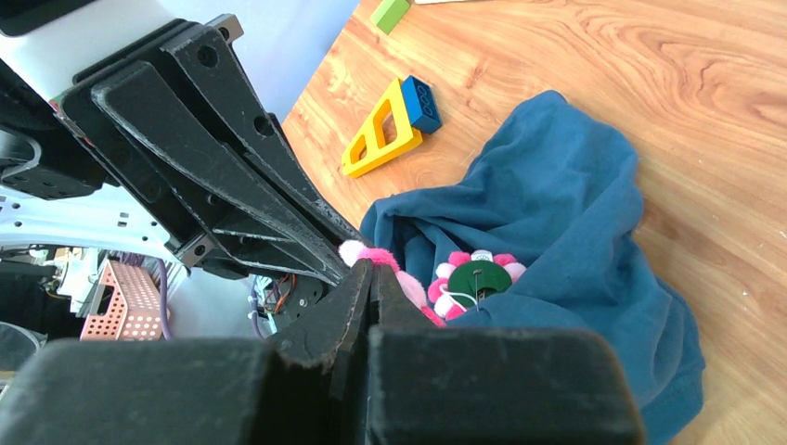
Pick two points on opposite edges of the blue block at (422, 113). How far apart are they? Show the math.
Real span ≈ 6.9 cm
Edge pixels: (411, 76), (429, 134)
Apparent span = √((429 - 411)² + (134 - 76)²) = 61 px
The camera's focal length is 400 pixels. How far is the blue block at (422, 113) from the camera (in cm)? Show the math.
Distance = focal length · real span / apparent span = 400 · 6.9 / 61 = 45.2 cm
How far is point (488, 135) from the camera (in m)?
0.397
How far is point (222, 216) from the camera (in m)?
0.187
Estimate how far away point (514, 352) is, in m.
0.033
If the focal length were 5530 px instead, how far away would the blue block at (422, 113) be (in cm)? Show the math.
Distance = focal length · real span / apparent span = 5530 · 6.9 / 61 = 625.5 cm
